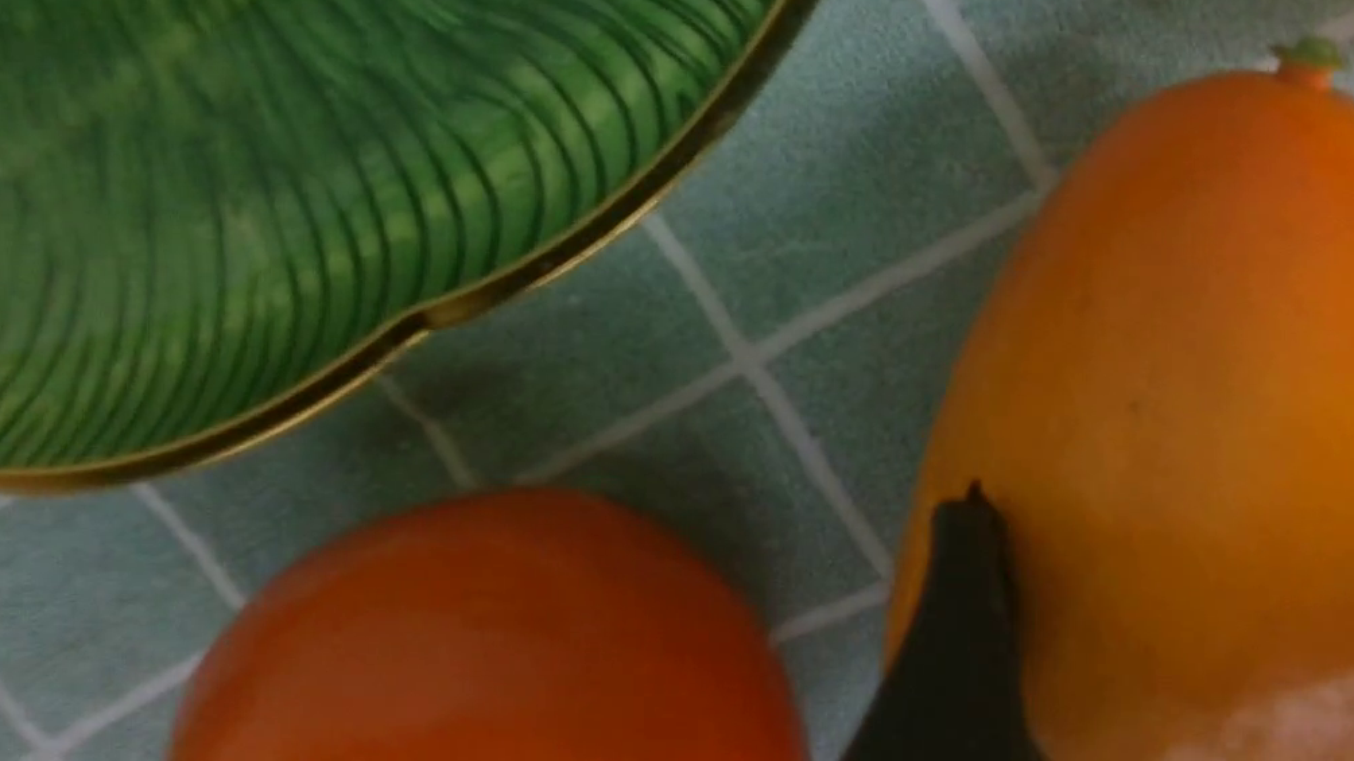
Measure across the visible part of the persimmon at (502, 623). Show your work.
Actual span ~ 6.3 cm
Edges: (235, 623), (759, 623)
Span in pixels = 759 - 235 = 524 px
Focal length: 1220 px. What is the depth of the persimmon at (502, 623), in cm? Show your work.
Distance from the camera = focal length * actual span / span in pixels = 1220 * 6.3 / 524 = 14.7 cm
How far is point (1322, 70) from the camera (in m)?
0.12
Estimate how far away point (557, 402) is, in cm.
18.2
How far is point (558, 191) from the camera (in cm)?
14.1
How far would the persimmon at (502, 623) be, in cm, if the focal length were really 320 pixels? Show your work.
Distance from the camera = focal length * actual span / span in pixels = 320 * 6.3 / 524 = 3.8 cm
